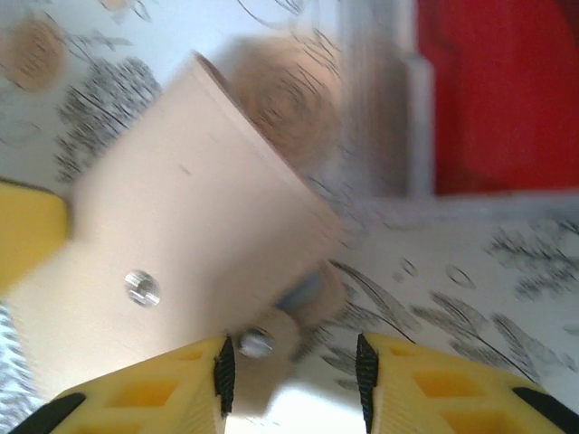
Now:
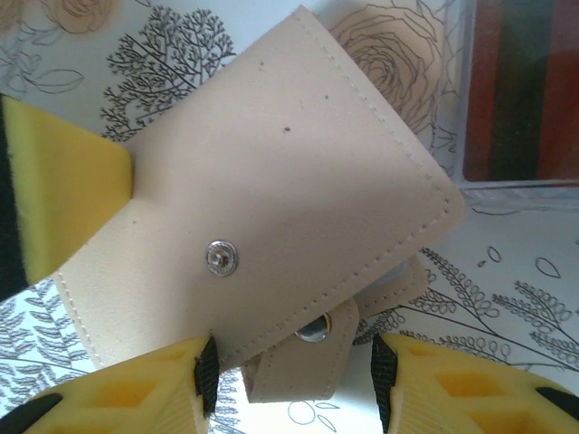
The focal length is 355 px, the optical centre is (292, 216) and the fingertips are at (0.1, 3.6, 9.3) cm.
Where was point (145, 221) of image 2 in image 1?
[80, 261]
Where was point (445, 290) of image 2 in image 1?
[366, 304]
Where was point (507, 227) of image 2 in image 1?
[418, 239]
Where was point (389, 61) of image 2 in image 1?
[296, 91]
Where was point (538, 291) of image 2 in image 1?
[455, 302]
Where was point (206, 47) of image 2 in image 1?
[138, 93]
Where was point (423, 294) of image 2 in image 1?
[345, 309]
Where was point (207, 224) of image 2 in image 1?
[130, 260]
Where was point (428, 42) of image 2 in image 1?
[330, 70]
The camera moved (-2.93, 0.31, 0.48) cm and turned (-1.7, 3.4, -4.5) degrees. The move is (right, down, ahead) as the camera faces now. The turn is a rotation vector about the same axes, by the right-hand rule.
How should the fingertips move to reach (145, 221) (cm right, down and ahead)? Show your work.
In image 1: (80, 261)
Lens distortion: small
Corrected for the turn = (80, 261) rotated by (1.7, -3.4, 4.5) degrees = (48, 234)
Shift in x = 48 - 145 = -97 px
Pixels from centre = 48 - 292 = -244 px
Depth = (focal length * move right - pixels from centre * move ahead) / shift = (355 * (-2.93) - (-244) * 0.48) / (-97) = (-1040.15 - (-117.12)) / (-97) = -923.03 / (-97) = 9.5 cm
Right of the camera = (x - centre x) * depth / focal length = (145 - 292) * 9.5 / 355 = -3.9 cm
Down from the camera = (y - centre y) * depth / focal length = (221 - 216) * 9.5 / 355 = 0.1 cm
Offset = (right, down, depth) - fingertips = (-3.9, 0.1, 9.5) - (0.1, 3.6, 9.3) = (-4.0, -3.5, 0.2) cm
Would the fingertips close on that exact spot? no
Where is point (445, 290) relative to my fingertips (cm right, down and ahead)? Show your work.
In image 1: (366, 304)
Lens distortion: small
Corrected for the turn = (366, 304) rotated by (1.7, -3.4, 4.5) degrees = (337, 297)
Shift in x = 337 - 445 = -108 px
Pixels from centre = 337 - 292 = 45 px
Depth = (focal length * move right - pixels from centre * move ahead) / shift = (355 * (-2.93) - 45 * 0.48) / (-108) = (-1040.15 - 21.6) / (-108) = -1061.75 / (-108) = 9.8 cm
Right of the camera = (x - centre x) * depth / focal length = (445 - 292) * 9.8 / 355 = 4.2 cm
Down from the camera = (y - centre y) * depth / focal length = (290 - 216) * 9.8 / 355 = 2.0 cm
Offset = (right, down, depth) - fingertips = (4.2, 2.0, 9.8) - (0.1, 3.6, 9.3) = (4.1, -1.6, 0.5) cm
Would the fingertips close on that exact spot? maybe
